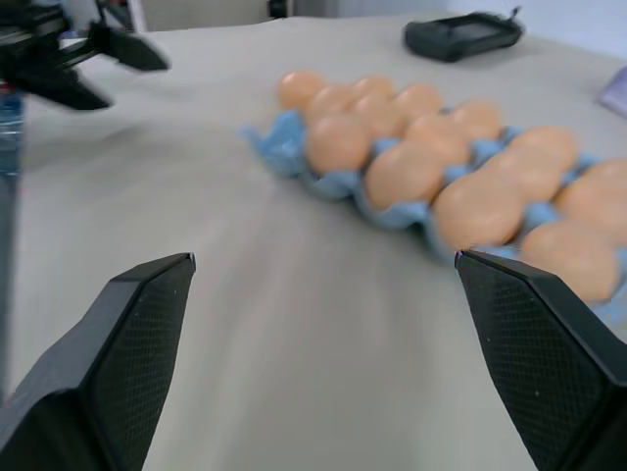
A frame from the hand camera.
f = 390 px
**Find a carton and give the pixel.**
392,210

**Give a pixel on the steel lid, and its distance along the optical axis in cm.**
No steel lid visible.

